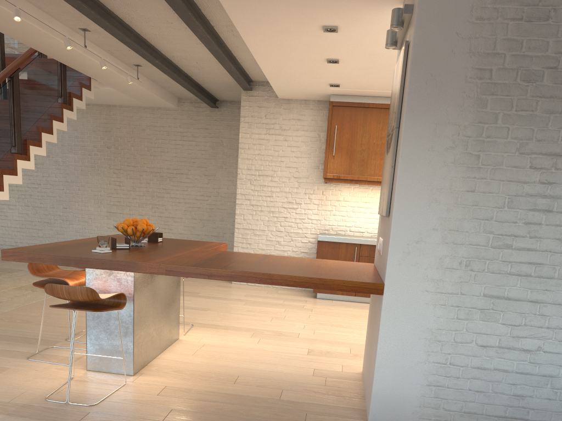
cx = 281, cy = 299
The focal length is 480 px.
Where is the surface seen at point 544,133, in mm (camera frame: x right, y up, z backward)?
(1436, 908, -2611)

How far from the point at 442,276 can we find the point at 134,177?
7.59 metres

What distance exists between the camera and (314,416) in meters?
3.13

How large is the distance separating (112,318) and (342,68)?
3680 millimetres

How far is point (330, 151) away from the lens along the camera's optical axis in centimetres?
664

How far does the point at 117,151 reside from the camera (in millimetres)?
9015

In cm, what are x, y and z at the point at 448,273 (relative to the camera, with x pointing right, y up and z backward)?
(99, 15, -282)

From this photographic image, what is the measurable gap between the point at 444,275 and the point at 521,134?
864 millimetres

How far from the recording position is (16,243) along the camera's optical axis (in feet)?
31.6

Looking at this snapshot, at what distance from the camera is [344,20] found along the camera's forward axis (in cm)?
383

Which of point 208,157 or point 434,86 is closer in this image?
point 434,86

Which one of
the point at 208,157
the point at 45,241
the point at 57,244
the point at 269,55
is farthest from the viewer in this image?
the point at 45,241

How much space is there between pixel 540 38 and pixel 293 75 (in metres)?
3.60

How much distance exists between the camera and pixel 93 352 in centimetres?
359

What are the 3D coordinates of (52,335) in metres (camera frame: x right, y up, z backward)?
(-2.11, -0.33, -4.41)

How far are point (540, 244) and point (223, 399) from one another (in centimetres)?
220

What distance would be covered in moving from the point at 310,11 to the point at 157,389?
3095 mm

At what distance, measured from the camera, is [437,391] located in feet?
9.73

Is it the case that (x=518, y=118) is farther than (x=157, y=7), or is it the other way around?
(x=157, y=7)

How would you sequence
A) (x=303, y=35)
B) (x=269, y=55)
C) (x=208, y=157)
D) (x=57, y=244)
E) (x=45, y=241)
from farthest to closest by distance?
(x=45, y=241)
(x=208, y=157)
(x=269, y=55)
(x=303, y=35)
(x=57, y=244)

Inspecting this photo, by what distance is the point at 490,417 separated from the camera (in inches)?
116

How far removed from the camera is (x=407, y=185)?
2.75 metres
